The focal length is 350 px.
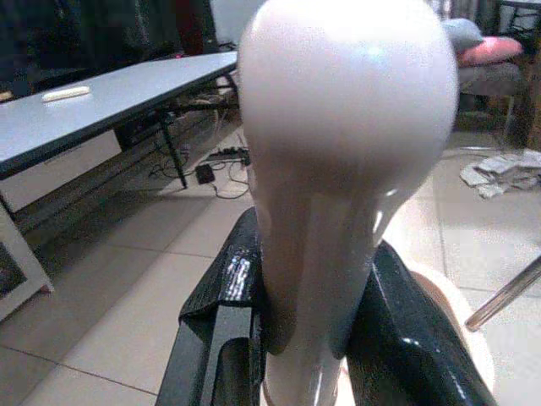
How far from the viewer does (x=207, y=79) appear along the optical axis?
0.916 meters

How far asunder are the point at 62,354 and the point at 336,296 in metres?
1.162

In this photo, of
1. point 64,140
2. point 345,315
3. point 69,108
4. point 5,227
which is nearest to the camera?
point 345,315

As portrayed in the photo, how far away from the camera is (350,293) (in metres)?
0.061

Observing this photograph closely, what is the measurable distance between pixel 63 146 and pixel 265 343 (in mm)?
633

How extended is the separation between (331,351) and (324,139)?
4.3 cm

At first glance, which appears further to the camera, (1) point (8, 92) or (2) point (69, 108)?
(1) point (8, 92)

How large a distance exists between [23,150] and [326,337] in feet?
2.064

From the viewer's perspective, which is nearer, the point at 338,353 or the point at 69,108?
the point at 338,353

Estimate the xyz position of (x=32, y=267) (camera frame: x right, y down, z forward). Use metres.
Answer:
(-0.810, 0.216, 1.145)

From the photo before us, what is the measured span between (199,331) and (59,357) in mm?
1141

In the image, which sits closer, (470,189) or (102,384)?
(102,384)

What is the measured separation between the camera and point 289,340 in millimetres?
71

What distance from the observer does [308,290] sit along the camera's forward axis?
2.41 inches

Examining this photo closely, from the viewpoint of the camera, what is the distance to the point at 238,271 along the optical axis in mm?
67

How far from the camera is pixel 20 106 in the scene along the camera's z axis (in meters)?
0.924

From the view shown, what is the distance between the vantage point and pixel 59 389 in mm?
877

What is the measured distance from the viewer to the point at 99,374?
2.931 ft

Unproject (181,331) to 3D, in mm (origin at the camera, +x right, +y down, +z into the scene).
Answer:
(-18, 25, 66)

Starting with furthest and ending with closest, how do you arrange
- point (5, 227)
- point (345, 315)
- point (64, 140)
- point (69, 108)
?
point (5, 227), point (69, 108), point (64, 140), point (345, 315)

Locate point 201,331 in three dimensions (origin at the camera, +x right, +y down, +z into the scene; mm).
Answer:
(-14, 24, 64)

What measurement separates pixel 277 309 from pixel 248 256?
1.2 centimetres

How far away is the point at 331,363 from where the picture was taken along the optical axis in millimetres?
71
